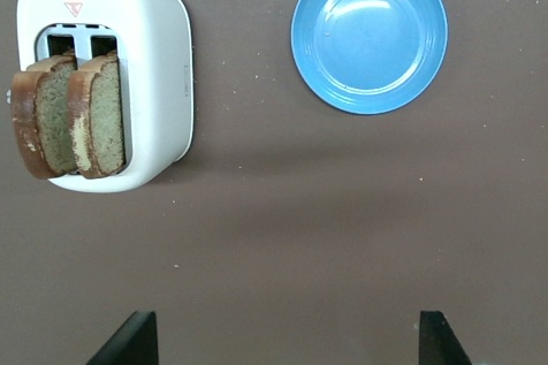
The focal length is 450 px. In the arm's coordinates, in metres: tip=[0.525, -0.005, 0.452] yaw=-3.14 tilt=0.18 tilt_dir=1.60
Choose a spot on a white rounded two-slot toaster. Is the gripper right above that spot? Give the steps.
White rounded two-slot toaster: pixel (161, 78)
Going straight down, the gripper lands at: (308, 109)
Offset right in the picture ~ -0.151 m
Offset up in the picture ~ 0.058 m
Picture right, in the arm's axes = (cos(yaw), sin(yaw)) = (cos(-3.14), sin(-3.14)) = (-1.000, -0.002)
Picture up, in the arm's axes = (-sin(yaw), cos(yaw)) = (0.002, -1.000)
Move = offset right * picture right + offset up * picture up = -0.151 * (-1.000, -0.002) + 0.058 * (0.002, -1.000) = (0.151, -0.058) m
New position = tip + move = (0.525, -0.005) + (0.151, -0.058) = (0.676, -0.063) m
Length of the move = sqrt(0.151**2 + (-0.058)**2) = 0.162 m
Lined up (within 0.02 m)? 0.162 >= 0.02, so no
